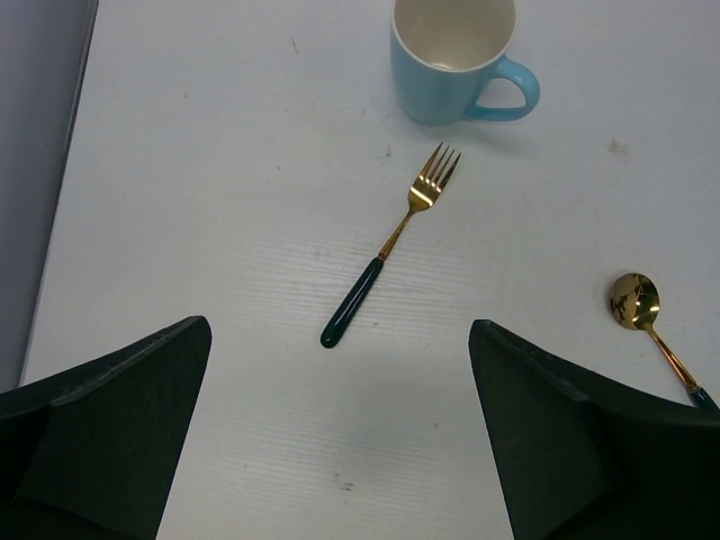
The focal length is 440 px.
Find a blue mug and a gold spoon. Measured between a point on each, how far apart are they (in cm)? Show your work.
Blue mug: at (448, 45), depth ≈ 35.1 cm
Gold spoon: at (633, 293), depth ≈ 33.5 cm
Difference across the image ≈ 24.3 cm
Depth difference = 35.1 - 33.5 = 1.6 cm
Total distance = √(difference across the image² + depth difference²) = √(24.3² + 1.6²) = 24.4 cm
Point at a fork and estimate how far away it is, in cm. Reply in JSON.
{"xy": [433, 179], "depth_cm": 36.7}
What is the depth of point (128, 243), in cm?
37.7
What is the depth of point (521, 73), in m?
0.279
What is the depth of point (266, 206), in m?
0.374
